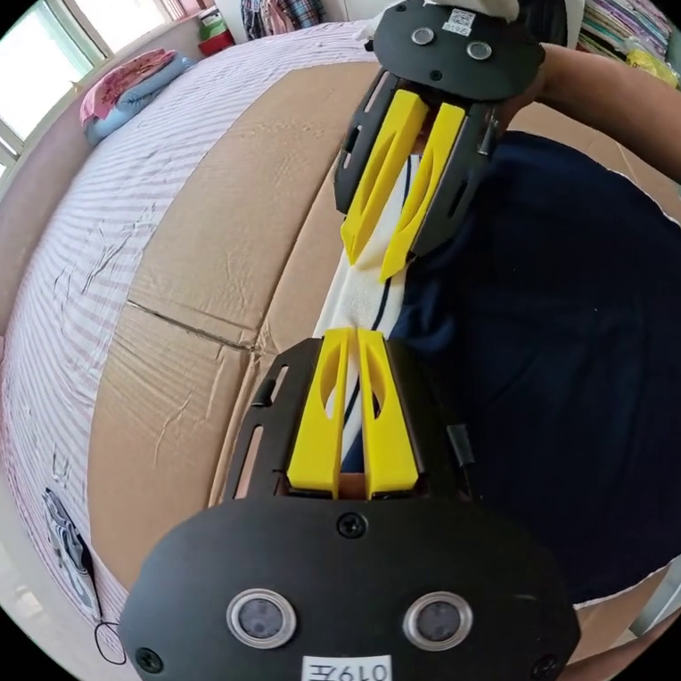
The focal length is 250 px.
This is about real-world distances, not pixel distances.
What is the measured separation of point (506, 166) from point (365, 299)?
0.323 metres

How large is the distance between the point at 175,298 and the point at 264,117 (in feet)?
1.601

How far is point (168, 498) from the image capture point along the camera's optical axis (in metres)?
0.290

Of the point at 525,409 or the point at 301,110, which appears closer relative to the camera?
the point at 525,409

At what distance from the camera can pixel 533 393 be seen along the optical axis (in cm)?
22.3

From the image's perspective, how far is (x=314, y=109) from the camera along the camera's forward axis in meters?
0.420

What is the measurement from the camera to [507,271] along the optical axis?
0.255 meters

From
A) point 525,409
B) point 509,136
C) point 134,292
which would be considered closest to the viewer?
point 525,409

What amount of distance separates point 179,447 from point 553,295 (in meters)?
0.541

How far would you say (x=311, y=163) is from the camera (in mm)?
372

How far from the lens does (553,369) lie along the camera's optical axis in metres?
0.221

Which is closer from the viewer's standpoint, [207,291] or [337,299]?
[337,299]

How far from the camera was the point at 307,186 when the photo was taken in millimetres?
360

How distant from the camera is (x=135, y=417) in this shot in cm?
33.3

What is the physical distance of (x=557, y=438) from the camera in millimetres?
207

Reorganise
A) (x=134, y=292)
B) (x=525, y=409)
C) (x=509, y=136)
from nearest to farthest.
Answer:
1. (x=525, y=409)
2. (x=509, y=136)
3. (x=134, y=292)

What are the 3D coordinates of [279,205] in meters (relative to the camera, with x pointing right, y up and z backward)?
(-0.099, 0.215, -0.361)

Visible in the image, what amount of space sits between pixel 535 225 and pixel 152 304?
619 mm

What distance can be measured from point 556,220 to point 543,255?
76 mm

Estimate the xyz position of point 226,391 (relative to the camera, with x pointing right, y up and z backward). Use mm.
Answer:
(-150, -68, -309)

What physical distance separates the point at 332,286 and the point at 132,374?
0.383 meters

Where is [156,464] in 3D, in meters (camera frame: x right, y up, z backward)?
(-0.291, -0.198, -0.307)

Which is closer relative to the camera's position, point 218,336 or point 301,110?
point 218,336
